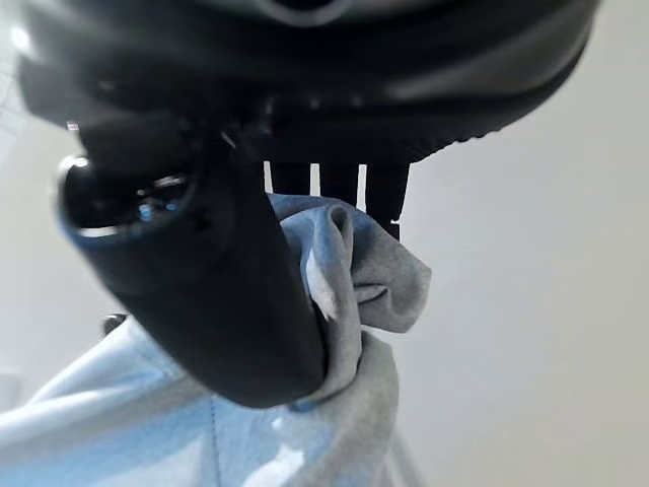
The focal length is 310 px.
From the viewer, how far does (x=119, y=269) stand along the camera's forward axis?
2.20 inches

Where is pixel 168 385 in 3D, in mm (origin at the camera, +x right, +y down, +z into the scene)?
(-48, 40, 94)

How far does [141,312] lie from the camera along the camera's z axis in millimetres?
62

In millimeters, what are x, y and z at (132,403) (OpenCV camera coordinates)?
(-59, 46, 95)

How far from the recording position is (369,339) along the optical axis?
91 mm

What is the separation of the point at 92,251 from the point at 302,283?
42mm

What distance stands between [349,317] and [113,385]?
7.9cm

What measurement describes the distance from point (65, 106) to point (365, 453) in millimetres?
103

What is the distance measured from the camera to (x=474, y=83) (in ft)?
0.204

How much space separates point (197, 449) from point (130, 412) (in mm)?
24

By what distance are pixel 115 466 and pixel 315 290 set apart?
0.086m

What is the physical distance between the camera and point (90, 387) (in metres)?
0.098

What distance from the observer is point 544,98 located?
7.7 centimetres

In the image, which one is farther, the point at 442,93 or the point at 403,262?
the point at 403,262

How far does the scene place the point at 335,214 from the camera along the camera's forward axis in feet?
0.297

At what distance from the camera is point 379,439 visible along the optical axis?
0.083m

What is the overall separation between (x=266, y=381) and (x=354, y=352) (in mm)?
24

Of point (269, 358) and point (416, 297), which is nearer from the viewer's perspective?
point (269, 358)

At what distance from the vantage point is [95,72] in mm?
53

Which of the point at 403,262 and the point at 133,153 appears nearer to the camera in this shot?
the point at 133,153

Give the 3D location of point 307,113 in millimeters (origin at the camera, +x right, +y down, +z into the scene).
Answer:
(-3, -28, 60)
